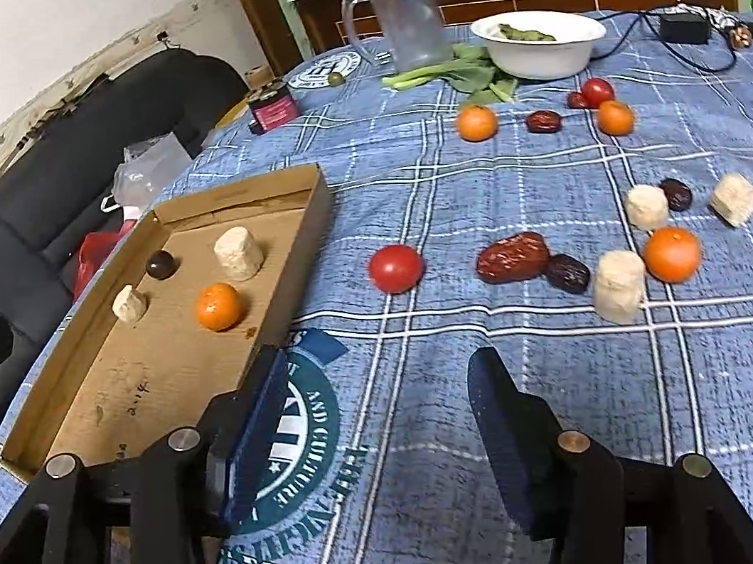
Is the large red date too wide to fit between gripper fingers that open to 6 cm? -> No.
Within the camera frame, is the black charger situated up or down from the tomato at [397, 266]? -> up
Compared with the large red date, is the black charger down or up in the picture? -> up
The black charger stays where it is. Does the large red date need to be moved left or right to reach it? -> right
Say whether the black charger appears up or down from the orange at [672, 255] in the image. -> up
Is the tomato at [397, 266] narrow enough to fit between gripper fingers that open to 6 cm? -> Yes.
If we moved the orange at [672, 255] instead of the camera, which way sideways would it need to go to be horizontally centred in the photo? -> left
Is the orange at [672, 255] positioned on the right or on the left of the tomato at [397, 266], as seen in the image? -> right
